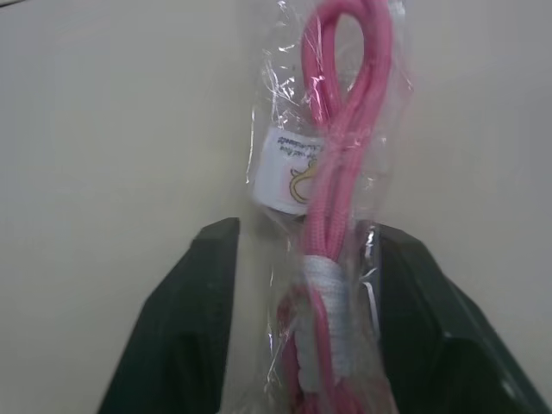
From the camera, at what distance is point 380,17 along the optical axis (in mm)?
88

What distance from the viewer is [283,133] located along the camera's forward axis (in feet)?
0.330

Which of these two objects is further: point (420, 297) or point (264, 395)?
point (264, 395)

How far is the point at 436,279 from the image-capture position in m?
0.068

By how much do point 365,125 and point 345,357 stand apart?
0.192ft

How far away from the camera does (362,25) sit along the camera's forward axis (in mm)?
91

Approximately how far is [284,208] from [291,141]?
2.0 centimetres

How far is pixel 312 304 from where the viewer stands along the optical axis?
0.261 feet

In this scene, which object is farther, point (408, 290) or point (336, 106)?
point (336, 106)

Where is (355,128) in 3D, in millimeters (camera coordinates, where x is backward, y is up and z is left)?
(-92, 21, -22)

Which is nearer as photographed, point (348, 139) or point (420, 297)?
point (420, 297)

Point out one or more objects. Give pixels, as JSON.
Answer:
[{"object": "clear small packet", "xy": [331, 216]}]

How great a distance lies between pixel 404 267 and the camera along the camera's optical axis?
72mm

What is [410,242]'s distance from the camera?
0.251 feet

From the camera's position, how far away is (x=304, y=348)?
8.2 cm

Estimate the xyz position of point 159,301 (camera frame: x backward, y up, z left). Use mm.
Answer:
(-68, -19, 23)

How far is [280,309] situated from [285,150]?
0.148 ft
